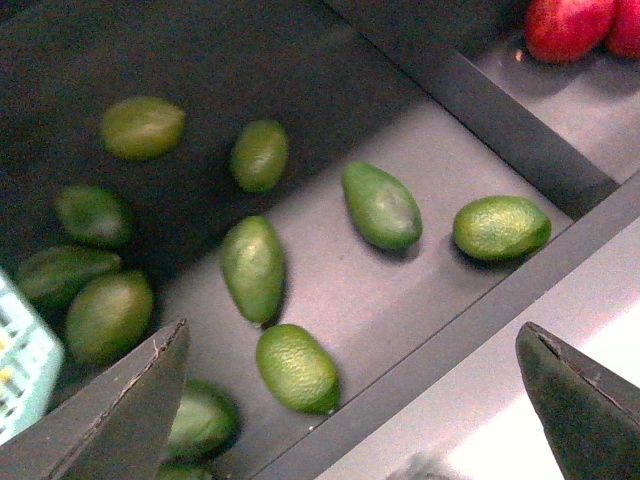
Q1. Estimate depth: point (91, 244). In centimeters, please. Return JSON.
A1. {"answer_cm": 38.7}

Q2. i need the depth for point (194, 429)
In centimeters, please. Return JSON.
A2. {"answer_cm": 29.6}

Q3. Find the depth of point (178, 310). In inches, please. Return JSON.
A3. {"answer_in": 15.0}

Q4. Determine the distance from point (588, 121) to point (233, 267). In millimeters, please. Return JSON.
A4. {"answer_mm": 375}

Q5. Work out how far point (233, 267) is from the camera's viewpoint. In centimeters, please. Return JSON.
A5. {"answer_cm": 34.7}

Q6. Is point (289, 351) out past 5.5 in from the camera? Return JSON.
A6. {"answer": true}

